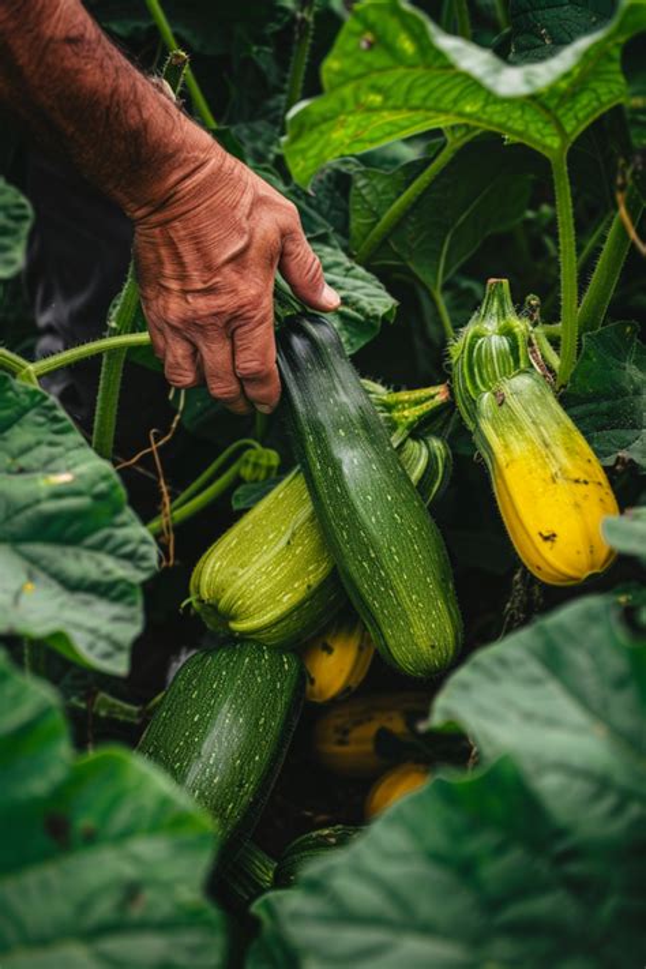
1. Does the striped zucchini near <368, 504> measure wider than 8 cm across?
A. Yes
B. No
B. No
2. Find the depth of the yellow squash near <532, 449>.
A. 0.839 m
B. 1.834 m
A. 0.839 m
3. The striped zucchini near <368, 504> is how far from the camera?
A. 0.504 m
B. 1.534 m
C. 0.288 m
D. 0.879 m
D. 0.879 m
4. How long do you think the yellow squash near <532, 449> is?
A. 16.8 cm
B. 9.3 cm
A. 16.8 cm
